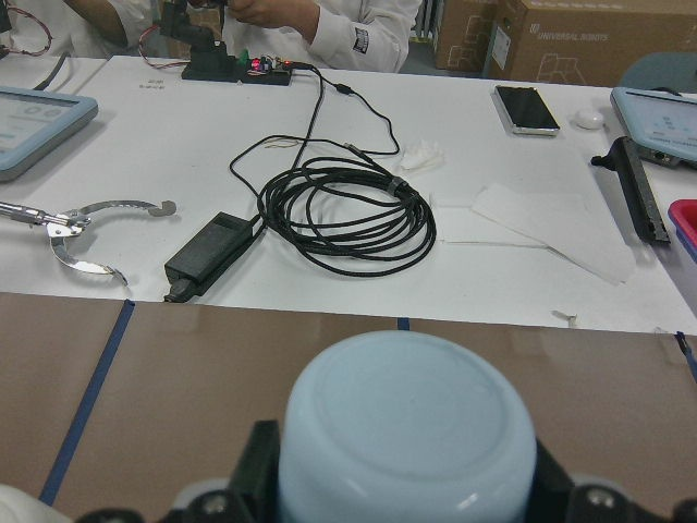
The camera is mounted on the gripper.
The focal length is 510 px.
Between pixel <142, 296> and pixel <513, 235>, the nearer to the camera turns out to be pixel <142, 296>.
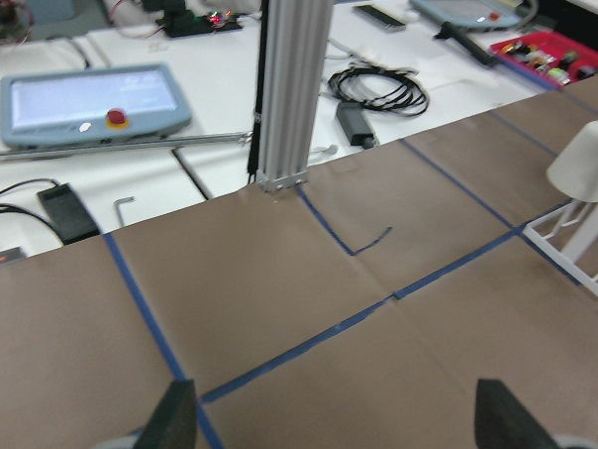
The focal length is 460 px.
Between pixel <460, 430> and pixel <534, 133>, the nearer to the camera turns out to be pixel <460, 430>.
